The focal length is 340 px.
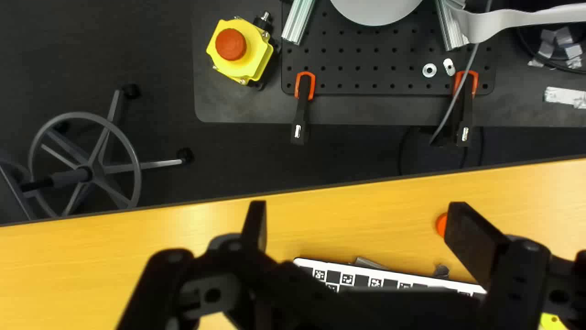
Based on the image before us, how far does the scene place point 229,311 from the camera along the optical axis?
0.376 feet

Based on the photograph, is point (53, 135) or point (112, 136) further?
point (112, 136)

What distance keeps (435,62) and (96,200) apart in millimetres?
1782

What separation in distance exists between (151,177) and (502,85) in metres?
1.54

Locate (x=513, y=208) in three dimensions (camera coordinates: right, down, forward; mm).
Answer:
(294, 56, 451)

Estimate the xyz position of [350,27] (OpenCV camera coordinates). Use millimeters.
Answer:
(90, -224, 538)

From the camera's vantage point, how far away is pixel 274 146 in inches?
60.30

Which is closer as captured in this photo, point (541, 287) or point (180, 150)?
point (541, 287)

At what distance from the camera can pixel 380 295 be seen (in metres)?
0.09

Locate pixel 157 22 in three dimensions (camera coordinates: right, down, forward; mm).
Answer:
(-637, -674, 1566)

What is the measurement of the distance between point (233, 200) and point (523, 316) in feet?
1.50

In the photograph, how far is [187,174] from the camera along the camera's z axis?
1.62m

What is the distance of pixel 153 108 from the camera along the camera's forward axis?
1.62 m

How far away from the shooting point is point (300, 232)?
0.50 metres

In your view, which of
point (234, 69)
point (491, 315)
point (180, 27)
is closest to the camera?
point (491, 315)

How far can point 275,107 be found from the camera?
58.3cm

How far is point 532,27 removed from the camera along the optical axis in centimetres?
48.6

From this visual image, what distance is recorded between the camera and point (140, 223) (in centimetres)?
53.9

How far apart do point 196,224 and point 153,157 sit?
1.26 meters

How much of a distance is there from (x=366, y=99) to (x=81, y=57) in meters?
1.66

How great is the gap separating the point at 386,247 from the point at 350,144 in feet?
3.34

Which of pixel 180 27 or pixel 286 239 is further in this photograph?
pixel 180 27

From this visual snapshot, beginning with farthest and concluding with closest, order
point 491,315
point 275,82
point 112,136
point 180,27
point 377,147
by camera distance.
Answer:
point 112,136
point 180,27
point 377,147
point 275,82
point 491,315
